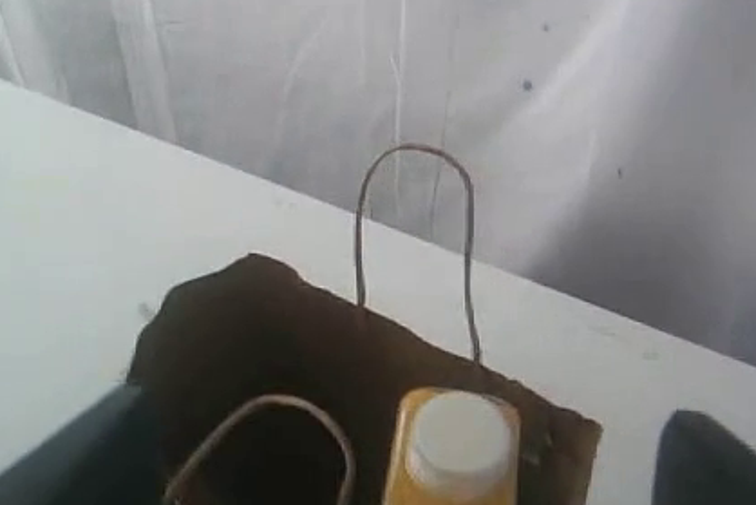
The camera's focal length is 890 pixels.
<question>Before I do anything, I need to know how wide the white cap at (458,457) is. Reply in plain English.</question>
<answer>To grasp the white cap at (458,457), the gripper must open about 0.041 m.</answer>
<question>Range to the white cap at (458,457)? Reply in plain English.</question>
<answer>The white cap at (458,457) lies at roughly 0.345 m from the camera.</answer>
